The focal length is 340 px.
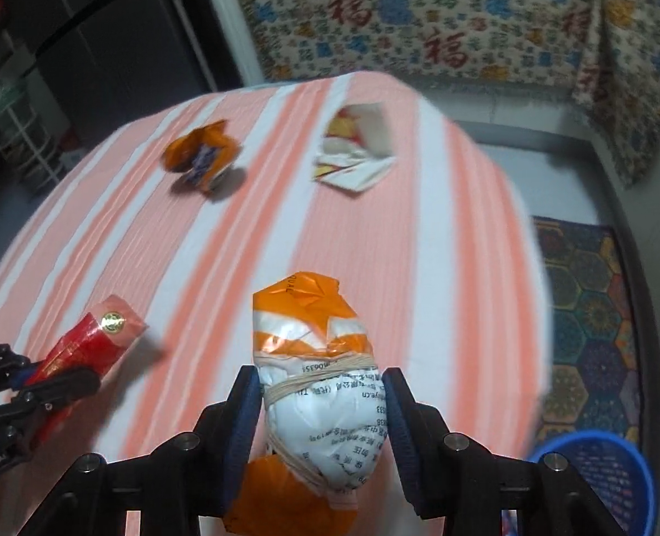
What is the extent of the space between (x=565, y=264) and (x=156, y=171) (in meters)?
0.849

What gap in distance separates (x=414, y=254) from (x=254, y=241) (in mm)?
120

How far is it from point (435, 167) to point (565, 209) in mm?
778

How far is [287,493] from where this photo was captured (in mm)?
92

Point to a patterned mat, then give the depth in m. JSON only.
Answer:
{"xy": [593, 321], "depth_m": 0.589}

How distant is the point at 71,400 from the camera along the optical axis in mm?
137

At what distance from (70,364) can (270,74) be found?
1009mm

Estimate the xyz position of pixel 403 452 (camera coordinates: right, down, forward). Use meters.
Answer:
(0.021, 0.050, 0.083)

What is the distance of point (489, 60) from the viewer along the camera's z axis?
71.4 cm

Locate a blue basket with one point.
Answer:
[605, 477]

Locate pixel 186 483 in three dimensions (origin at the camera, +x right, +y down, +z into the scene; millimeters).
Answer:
(-32, 48, 61)

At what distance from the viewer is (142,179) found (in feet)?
1.203

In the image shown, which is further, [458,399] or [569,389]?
[569,389]

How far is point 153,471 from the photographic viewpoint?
0.060 metres

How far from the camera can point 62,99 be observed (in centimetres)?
102.4

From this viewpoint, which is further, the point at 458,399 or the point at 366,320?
the point at 366,320

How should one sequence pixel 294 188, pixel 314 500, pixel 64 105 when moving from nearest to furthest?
1. pixel 314 500
2. pixel 294 188
3. pixel 64 105

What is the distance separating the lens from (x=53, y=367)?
13.7cm

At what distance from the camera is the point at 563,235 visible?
73.6 centimetres
